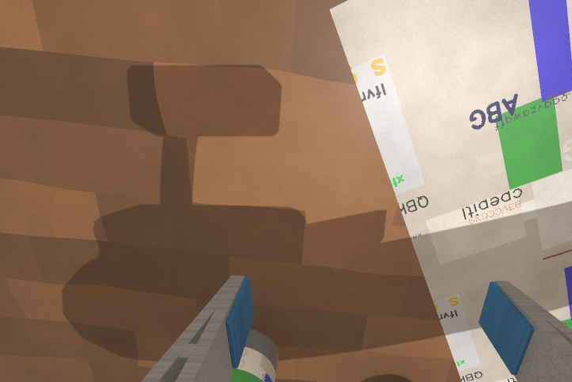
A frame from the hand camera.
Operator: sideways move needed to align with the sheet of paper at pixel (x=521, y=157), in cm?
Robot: 9.6cm right.
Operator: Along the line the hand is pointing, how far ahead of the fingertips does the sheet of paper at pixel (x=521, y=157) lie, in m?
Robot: 0.079m.
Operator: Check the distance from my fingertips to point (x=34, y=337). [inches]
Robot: 10.8in.
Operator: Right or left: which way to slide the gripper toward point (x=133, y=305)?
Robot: Left.
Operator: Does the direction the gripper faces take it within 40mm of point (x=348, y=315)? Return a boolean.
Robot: False
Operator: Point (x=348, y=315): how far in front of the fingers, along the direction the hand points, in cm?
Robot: 7.8cm.
